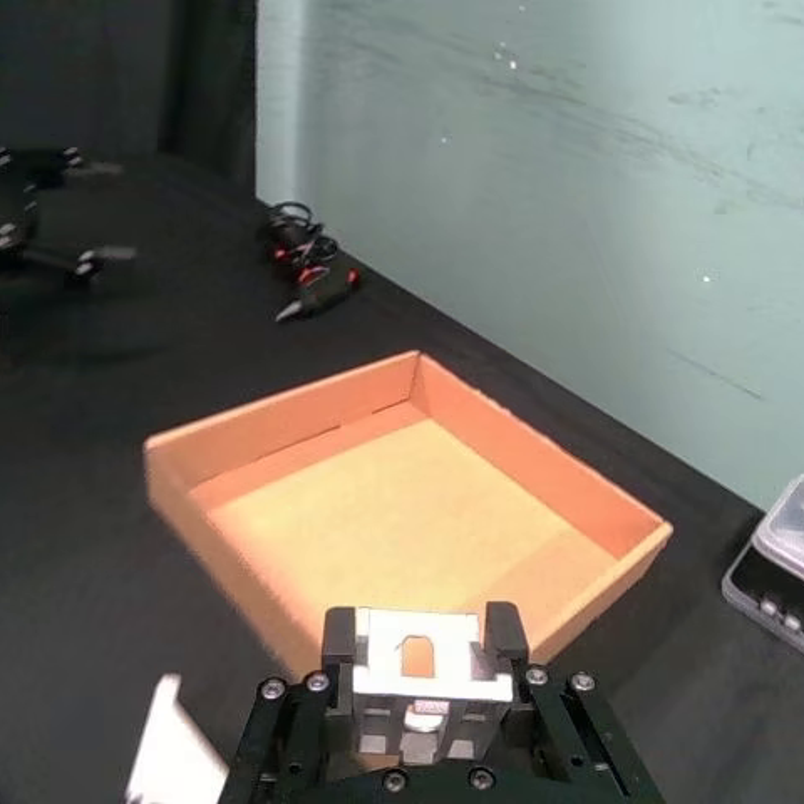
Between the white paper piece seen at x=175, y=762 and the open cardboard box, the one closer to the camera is the white paper piece.
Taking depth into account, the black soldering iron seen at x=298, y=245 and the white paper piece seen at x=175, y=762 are 44.7 centimeters apart.
